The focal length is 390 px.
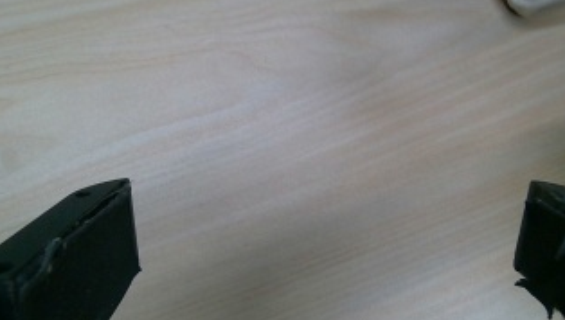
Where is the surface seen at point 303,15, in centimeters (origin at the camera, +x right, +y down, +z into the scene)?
(1.0, -6.6, 18.0)

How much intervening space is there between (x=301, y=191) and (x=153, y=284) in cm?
6.4

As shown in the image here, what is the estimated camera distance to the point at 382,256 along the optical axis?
5.87 inches

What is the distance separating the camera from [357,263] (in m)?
0.15

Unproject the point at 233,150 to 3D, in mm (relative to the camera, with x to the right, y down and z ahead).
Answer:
(-20, -4, 157)

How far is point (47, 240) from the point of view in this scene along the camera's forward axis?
0.07 meters

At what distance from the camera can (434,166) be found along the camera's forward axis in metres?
0.16

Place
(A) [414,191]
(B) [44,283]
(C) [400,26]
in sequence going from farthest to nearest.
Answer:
(C) [400,26] > (A) [414,191] > (B) [44,283]

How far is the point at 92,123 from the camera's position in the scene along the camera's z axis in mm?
156

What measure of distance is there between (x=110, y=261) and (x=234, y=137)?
0.278 feet

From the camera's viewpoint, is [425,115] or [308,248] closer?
[308,248]

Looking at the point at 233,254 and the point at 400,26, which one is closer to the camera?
the point at 233,254

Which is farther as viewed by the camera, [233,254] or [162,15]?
[162,15]

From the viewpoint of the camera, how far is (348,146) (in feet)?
0.53

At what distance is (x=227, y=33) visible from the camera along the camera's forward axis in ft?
0.57

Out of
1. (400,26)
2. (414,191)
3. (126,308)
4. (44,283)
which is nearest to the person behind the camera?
(44,283)

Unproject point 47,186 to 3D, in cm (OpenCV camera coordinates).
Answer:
(-8.8, 1.0, 14.7)

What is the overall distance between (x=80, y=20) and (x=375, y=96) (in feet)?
0.43

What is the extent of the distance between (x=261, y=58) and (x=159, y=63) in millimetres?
43

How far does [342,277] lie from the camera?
5.72 inches

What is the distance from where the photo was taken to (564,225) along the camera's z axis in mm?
77

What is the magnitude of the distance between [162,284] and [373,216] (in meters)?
0.08

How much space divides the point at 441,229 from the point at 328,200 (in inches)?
1.86
